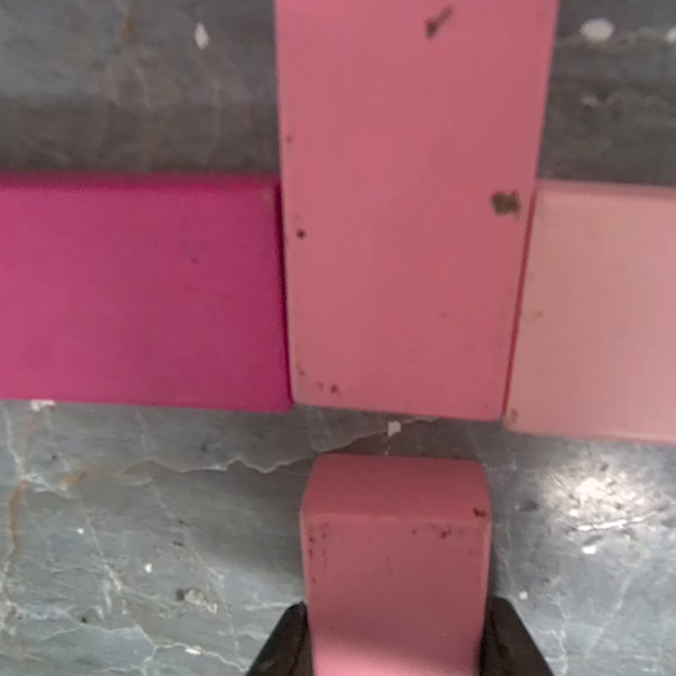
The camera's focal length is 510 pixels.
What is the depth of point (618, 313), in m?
0.06
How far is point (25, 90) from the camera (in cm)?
7.2
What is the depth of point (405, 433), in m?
0.09
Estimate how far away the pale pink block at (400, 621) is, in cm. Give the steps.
Physical size ≈ 2.8 cm
Endpoints: (310, 617), (482, 626)
Size in the image = √((482 - 310)² + (626 - 617)²) = 172 px
Distance from the camera = focal length · physical size / size in the image = 510 · 2.8 / 172 = 8.3 cm
